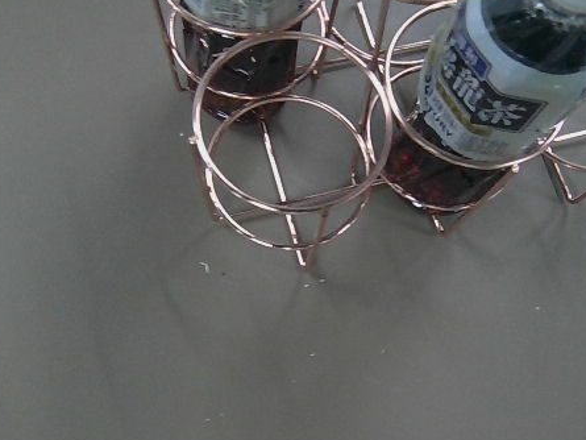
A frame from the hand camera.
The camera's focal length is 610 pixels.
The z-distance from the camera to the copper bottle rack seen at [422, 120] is 292mm.
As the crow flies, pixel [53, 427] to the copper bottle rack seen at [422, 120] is 253mm.
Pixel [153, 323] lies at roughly 353mm from the camera.
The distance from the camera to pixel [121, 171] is 380mm.
